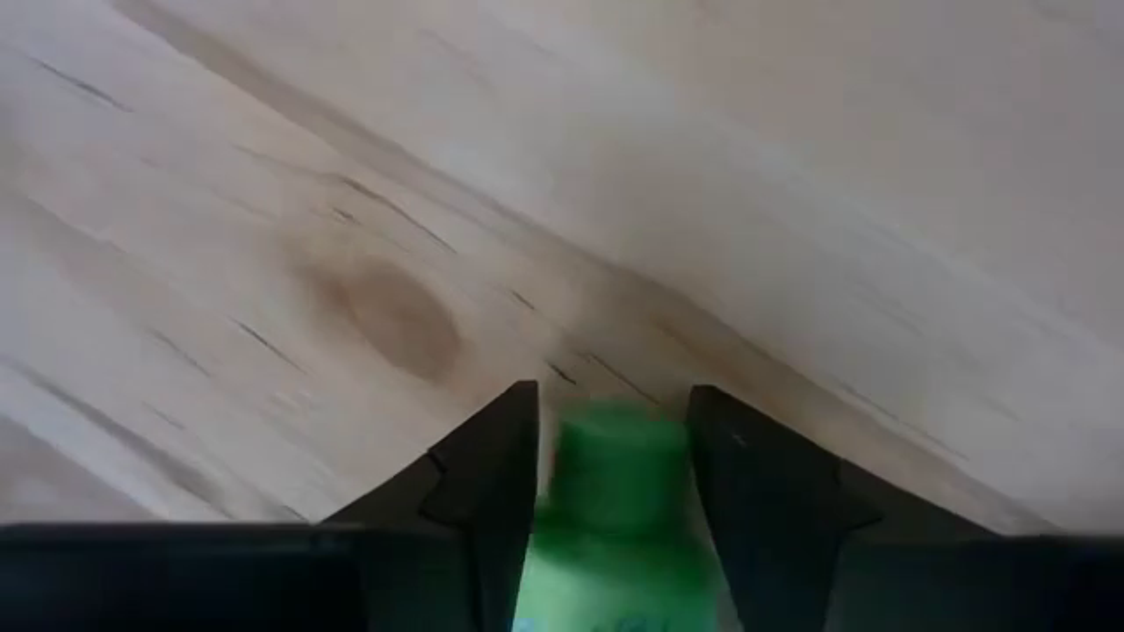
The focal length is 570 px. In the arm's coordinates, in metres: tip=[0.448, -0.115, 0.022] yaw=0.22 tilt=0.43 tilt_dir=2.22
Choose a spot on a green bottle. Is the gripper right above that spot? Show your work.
Green bottle: at (619, 567)
Where the gripper would land: (618, 420)
Gap right in the image ≈ 0.002 m
Gap up in the image ≈ -0.022 m
Image right, in the arm's axes = (cos(yaw), sin(yaw)) = (cos(0.22), sin(0.22)) = (0.976, 0.218)
Image up, in the arm's axes = (-sin(yaw), cos(yaw)) = (-0.218, 0.976)
Move = gap right · image right + gap up · image up = 0.002 · (0.976, 0.218) + (-0.022) · (-0.218, 0.976) = (0.007, -0.021) m
Target = tip + move = (0.448, -0.115) + (0.007, -0.021) = (0.455, -0.136) m
Length of the move = √(0.007² + (-0.021)²) = 0.022 m
Lined up (within 0.02 m)? 0.022 ≥ 0.02, so no
